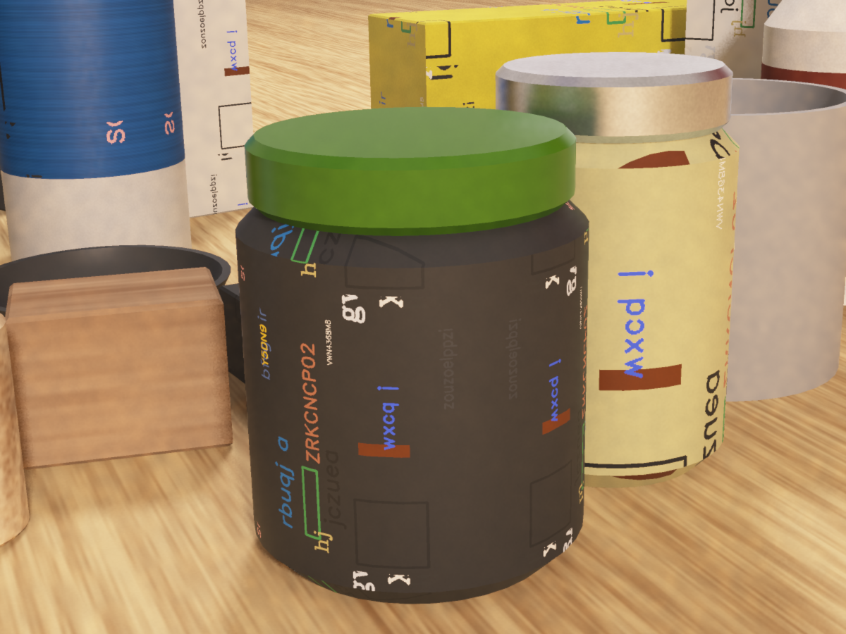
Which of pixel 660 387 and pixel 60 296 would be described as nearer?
pixel 660 387

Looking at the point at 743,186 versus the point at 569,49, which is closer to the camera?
the point at 743,186

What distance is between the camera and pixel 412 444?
25.5cm

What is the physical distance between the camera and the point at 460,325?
24.9cm

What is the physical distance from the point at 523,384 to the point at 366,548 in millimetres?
46

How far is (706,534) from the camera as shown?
0.30 metres

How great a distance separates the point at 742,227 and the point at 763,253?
1.0 cm

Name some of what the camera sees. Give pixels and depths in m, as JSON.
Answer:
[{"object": "jar", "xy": [414, 348], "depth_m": 0.249}]

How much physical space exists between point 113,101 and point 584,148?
268 millimetres

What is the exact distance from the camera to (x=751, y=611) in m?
0.27

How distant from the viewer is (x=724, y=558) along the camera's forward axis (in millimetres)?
289

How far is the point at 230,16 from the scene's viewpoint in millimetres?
610

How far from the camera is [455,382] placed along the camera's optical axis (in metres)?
0.25

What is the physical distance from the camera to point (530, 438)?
263 millimetres

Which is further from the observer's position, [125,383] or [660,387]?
[125,383]

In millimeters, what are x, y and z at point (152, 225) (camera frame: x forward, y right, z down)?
(532, -111, -38)

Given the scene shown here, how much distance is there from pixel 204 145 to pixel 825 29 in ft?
0.98

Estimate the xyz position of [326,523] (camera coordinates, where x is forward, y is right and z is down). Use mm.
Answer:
(265, -20, 42)
